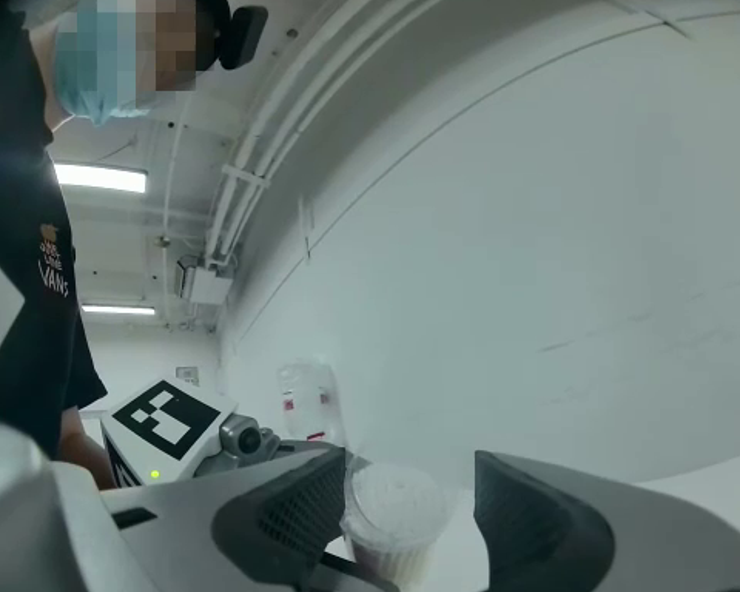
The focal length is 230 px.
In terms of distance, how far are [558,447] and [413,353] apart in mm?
633

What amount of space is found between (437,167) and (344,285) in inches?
30.85

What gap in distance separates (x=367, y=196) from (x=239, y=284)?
2768 mm

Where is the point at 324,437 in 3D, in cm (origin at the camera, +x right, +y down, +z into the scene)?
(-28.6, 79.7, 119.5)

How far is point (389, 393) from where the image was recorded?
99.5 centimetres

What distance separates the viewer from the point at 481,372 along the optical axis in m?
0.696

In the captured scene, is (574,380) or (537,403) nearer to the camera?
(574,380)

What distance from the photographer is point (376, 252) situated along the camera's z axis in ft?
3.929

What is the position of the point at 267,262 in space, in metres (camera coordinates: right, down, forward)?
(-1.083, -0.365, 2.455)

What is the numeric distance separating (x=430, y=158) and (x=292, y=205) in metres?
1.534

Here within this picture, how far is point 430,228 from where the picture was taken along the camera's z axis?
962 millimetres

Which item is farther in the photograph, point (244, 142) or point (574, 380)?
point (244, 142)

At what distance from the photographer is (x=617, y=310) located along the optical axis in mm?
423

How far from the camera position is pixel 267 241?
2.545m

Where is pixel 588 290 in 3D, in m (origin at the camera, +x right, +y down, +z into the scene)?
(0.609, -0.040, 0.494)

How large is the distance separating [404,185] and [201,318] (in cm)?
506.8

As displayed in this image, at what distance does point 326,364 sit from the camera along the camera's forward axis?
140.6cm

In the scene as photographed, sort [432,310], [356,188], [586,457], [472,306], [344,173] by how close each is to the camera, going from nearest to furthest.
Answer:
[586,457] → [472,306] → [432,310] → [356,188] → [344,173]

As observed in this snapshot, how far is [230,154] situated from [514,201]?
2534 millimetres

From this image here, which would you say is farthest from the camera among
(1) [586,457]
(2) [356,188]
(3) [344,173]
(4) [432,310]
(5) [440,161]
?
(3) [344,173]

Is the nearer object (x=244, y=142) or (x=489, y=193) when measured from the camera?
(x=489, y=193)

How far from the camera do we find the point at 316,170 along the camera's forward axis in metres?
1.913

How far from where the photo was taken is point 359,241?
1317 millimetres
